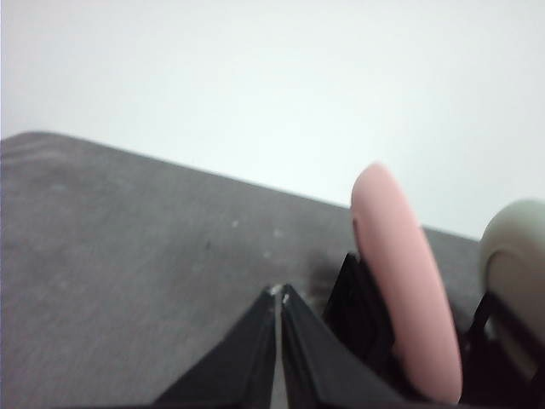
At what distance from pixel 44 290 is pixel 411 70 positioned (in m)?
0.62

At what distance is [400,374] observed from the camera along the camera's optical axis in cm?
31.5

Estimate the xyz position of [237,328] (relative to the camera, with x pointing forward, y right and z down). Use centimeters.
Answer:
(9.4, -1.0, 3.0)

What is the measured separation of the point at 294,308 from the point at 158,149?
0.67 meters

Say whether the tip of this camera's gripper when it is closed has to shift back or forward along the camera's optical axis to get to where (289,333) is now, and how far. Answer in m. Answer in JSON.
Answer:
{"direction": "back", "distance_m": 0.026}

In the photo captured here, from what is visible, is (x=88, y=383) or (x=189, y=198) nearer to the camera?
(x=88, y=383)

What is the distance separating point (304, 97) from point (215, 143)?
0.595 feet

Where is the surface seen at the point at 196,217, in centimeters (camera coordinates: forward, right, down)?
(54.7, -11.7, 1.8)

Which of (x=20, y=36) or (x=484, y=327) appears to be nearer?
(x=484, y=327)

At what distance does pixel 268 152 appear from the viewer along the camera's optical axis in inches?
28.45

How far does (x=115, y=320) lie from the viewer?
1.068ft

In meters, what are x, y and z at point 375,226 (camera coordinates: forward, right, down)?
(0.284, 0.071, 0.016)

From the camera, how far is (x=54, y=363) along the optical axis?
272mm

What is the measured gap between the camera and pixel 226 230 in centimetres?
53.7

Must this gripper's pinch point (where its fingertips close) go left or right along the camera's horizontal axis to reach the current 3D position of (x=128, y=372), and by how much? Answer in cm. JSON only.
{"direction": "left", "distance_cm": 11.1}

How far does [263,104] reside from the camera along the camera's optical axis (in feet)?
2.26

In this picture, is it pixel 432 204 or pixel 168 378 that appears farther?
pixel 432 204

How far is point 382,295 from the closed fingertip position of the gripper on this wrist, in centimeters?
18.7

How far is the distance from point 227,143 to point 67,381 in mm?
510

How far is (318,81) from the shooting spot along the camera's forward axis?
67.4 cm

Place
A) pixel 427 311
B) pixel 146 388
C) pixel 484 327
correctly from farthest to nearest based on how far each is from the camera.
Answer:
pixel 484 327 > pixel 146 388 > pixel 427 311

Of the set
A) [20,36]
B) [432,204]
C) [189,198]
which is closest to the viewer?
[189,198]

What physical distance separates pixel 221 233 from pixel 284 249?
0.292 feet

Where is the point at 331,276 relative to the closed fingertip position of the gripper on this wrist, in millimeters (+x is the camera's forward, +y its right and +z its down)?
(377, 67, 63)

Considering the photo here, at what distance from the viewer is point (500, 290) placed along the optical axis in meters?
0.39

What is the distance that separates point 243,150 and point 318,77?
188 mm

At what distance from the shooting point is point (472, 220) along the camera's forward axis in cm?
78.5
